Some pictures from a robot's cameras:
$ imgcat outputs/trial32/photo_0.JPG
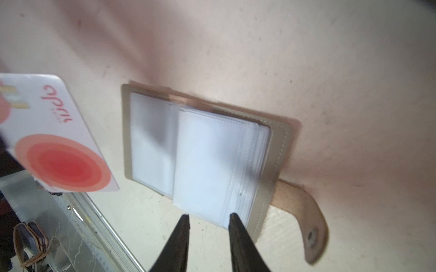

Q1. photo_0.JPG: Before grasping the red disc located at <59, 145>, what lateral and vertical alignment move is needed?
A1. left: 94 millimetres; up: 39 millimetres

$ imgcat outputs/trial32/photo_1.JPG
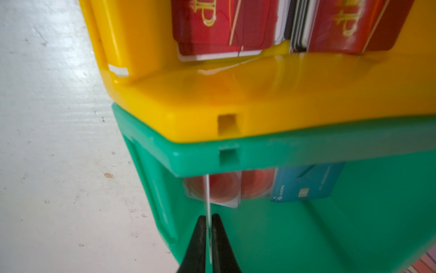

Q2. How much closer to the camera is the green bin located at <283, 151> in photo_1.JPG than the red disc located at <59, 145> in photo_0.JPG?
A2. 49 millimetres

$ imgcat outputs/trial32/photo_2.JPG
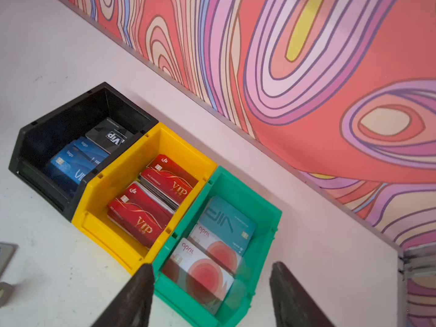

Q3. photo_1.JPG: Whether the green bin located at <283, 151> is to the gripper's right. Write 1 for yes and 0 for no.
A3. 1

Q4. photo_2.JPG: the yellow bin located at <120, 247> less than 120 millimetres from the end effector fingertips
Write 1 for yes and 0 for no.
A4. 0

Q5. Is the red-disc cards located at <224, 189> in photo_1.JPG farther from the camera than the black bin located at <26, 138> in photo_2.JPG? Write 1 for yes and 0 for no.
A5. 0

